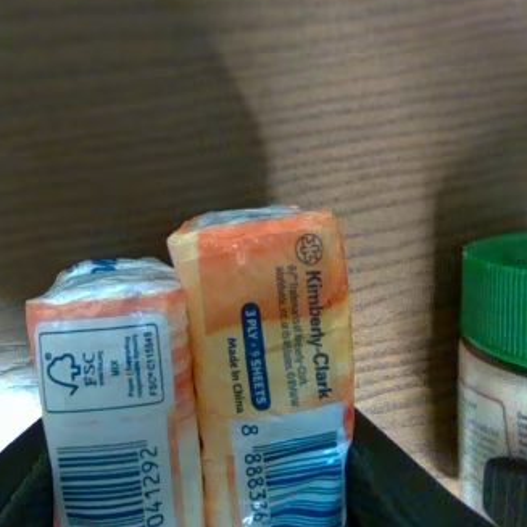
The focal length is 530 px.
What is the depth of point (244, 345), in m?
0.07
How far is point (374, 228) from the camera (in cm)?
14.6
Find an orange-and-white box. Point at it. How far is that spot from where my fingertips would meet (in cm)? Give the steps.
Where the fingertips would meet: pixel (190, 425), depth ≈ 9.5 cm
Orange-and-white box: pixel (105, 321), depth ≈ 7.0 cm
Ahead = object depth − fingertip depth = 7.0 − 9.5 = -2.5 cm
Right of the fingertips ≈ -1.1 cm
Down from the fingertips ≈ -2.3 cm
Straight-line distance = √(ahead² + right² + down²) = √((-2.5)² + (-1.1)² + (-2.3)²) = 3.6 cm
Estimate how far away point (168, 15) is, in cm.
12.4
